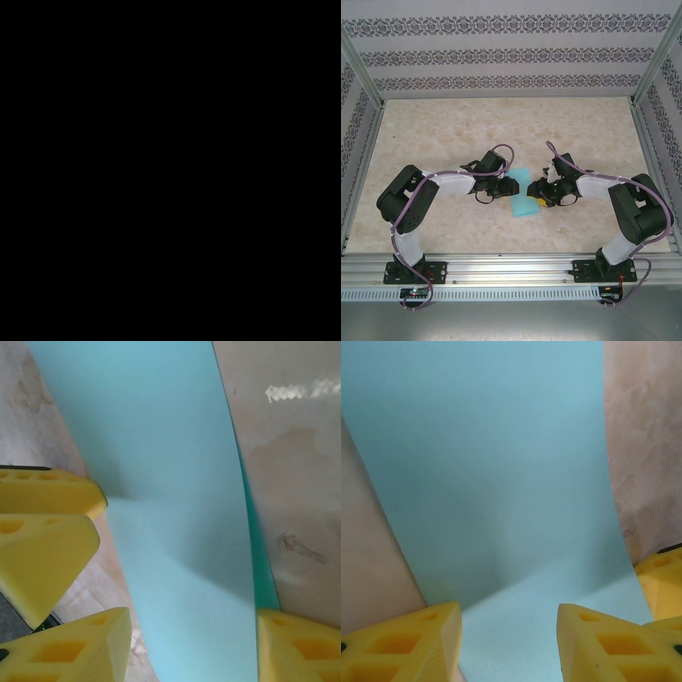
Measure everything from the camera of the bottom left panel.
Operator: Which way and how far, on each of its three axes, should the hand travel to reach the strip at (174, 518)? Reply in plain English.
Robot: 0.6 cm to the left, 2.5 cm up and 2.7 cm forward, relative to the hand.
